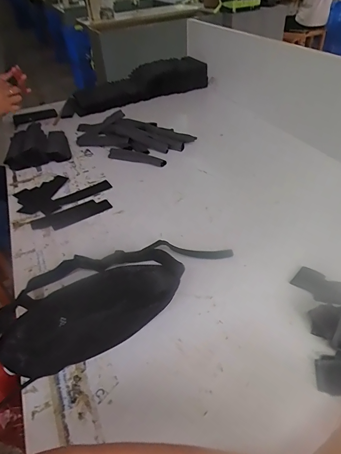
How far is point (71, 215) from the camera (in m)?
0.818
